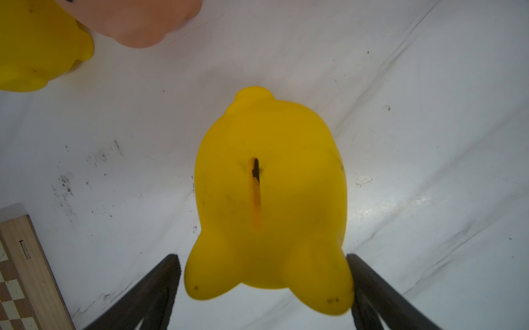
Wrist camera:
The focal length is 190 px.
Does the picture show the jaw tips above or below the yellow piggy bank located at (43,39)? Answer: In the picture, the jaw tips are below the yellow piggy bank located at (43,39).
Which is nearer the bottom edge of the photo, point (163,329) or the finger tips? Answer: Point (163,329) is nearer the bottom of the photo than the finger tips.
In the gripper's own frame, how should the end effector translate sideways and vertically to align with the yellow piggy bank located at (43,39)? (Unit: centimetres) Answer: To center the yellow piggy bank located at (43,39) on the tool axis, the gripper moves 18.3 cm left and 10.3 cm up.
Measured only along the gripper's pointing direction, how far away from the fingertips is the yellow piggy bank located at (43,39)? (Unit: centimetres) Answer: Projected onto the approach axis, the distance from the fingertips to the yellow piggy bank located at (43,39) comes to 11.8 cm.
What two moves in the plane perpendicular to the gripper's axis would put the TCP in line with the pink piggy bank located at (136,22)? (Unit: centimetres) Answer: To line the gripper up with the pink piggy bank located at (136,22) in its own frame, it should move 8.4 cm left and 11.0 cm up.
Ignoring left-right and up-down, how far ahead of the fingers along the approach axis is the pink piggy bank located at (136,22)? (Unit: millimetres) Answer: In the pointing direction, the distance still to close between the jaws and the pink piggy bank located at (136,22) is 87 mm.
